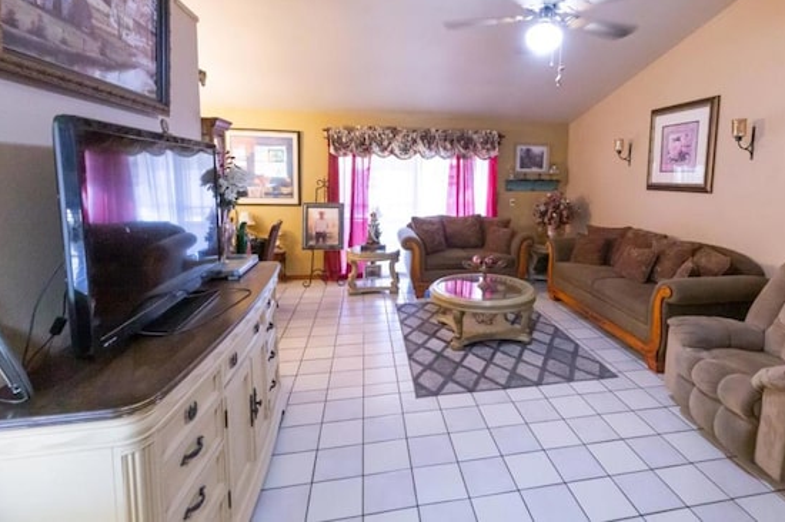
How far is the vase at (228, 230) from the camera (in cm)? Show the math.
Edge pixels: (228, 210), (226, 256)
Real size ~ 27.7 cm
Size in pixels = sqrt((228 - 226)**2 + (256 - 210)**2) = 46 px
Focal length ~ 410 px
Depth = focal length * real size / size in pixels = 410 * 27.7 / 46 = 246.9 cm
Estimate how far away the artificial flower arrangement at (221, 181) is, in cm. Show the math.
Edge pixels: (206, 169), (237, 203)
Real size ~ 26.4 cm
Size in pixels = sqrt((237 - 206)**2 + (203 - 169)**2) = 46 px
Depth = focal length * real size / size in pixels = 410 * 26.4 / 46 = 235.3 cm
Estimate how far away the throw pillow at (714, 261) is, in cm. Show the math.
Edge pixels: (692, 261), (732, 261)
Real size ~ 31.4 cm
Size in pixels = 732 - 692 = 40 px
Depth = focal length * real size / size in pixels = 410 * 31.4 / 40 = 321.9 cm
